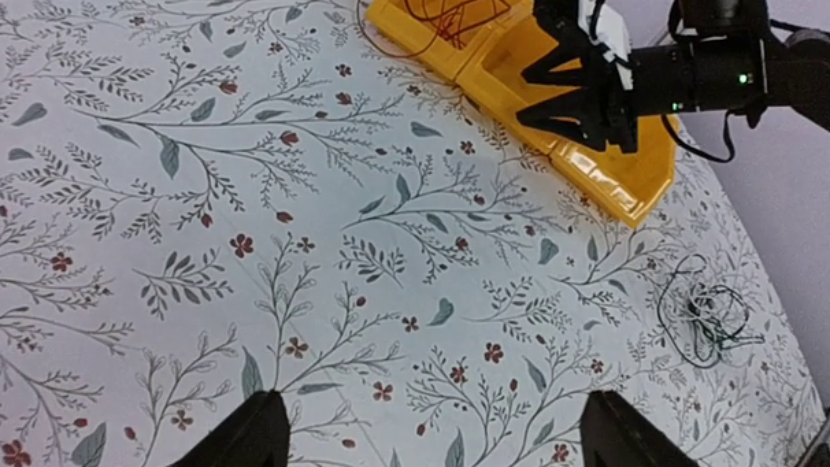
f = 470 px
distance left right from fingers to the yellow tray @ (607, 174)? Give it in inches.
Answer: right by 6.9
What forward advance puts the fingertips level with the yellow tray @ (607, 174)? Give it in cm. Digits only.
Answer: 35.1
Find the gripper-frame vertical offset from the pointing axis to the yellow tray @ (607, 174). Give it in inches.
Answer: down by 4.0
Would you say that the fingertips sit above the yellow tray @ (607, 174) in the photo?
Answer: no
